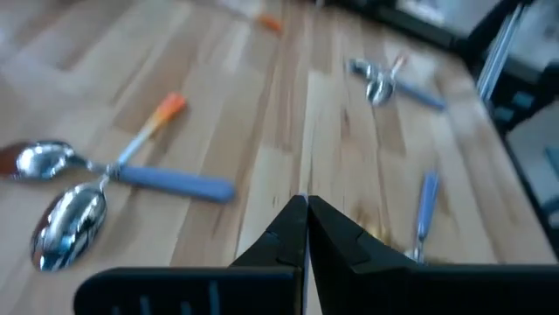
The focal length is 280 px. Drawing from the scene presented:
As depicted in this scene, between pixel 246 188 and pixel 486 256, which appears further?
pixel 486 256

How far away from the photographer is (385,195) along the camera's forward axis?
290 millimetres

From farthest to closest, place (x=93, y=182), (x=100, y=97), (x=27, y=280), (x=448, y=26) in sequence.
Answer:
(x=448, y=26), (x=100, y=97), (x=93, y=182), (x=27, y=280)

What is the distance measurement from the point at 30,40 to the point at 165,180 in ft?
0.621

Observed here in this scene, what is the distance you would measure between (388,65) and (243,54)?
23.7 cm

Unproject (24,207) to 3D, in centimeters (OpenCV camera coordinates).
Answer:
(-16.8, 3.1, 18.2)

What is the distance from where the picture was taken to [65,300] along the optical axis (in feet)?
0.537

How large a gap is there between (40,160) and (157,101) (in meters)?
0.103

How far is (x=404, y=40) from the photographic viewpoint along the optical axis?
0.513m

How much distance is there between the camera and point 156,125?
24.6 centimetres

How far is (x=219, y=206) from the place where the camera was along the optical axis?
22.6cm

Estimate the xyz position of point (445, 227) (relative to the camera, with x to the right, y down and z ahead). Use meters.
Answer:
(0.170, 0.071, 0.292)

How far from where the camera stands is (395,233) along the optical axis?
26.8cm

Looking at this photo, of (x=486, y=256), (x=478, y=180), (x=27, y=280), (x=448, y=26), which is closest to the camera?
(x=27, y=280)

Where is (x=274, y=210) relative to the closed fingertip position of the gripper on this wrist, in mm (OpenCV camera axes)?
(-16, 24, 131)

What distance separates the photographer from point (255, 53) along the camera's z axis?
13.80 inches

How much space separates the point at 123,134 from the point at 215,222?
0.107 m

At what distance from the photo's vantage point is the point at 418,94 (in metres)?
0.413

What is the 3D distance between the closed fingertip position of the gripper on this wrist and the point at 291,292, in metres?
0.075

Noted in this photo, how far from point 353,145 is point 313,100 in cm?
7.3

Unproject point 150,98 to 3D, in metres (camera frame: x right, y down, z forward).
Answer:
(-0.122, -0.057, 0.263)

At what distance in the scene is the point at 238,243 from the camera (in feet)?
0.705

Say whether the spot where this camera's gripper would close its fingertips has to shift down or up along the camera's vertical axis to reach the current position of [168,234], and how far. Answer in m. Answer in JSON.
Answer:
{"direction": "down", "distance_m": 0.035}

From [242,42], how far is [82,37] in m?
0.169

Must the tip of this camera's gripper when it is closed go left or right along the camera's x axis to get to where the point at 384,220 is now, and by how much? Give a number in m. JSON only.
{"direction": "right", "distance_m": 0.089}

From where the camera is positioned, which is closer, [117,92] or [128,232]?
[128,232]

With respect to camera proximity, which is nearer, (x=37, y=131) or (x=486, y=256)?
(x=37, y=131)
